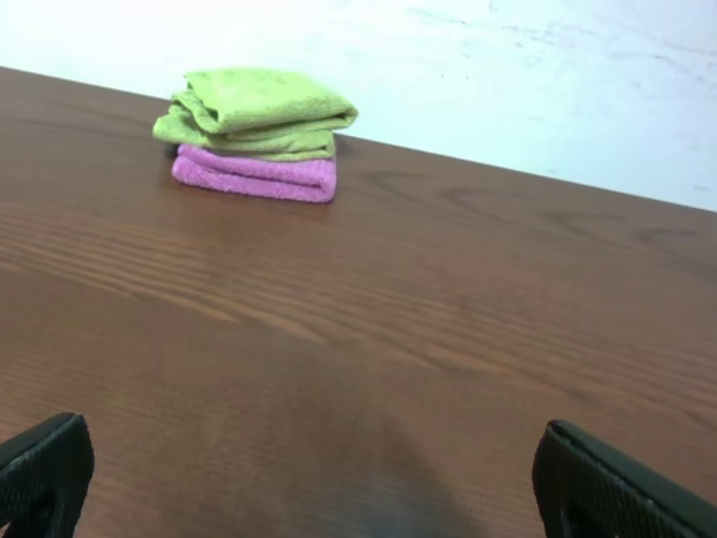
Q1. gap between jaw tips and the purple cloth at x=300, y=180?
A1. 378mm

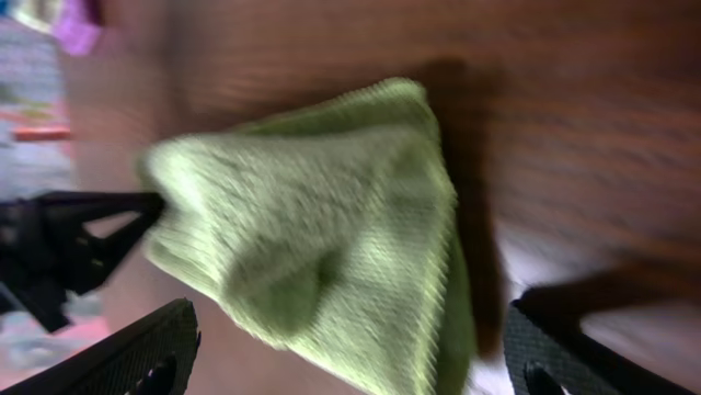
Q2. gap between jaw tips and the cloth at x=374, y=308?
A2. 15mm

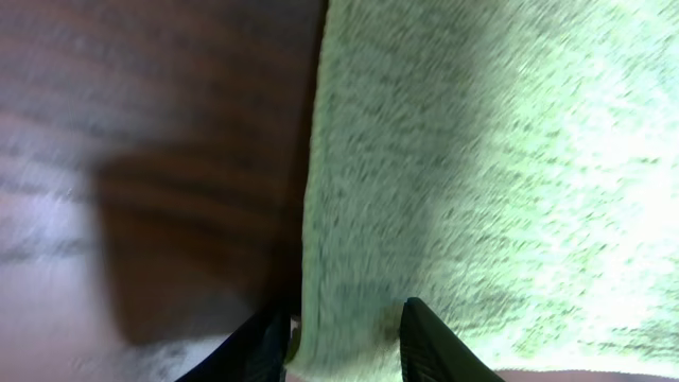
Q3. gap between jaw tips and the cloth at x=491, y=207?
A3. 57mm

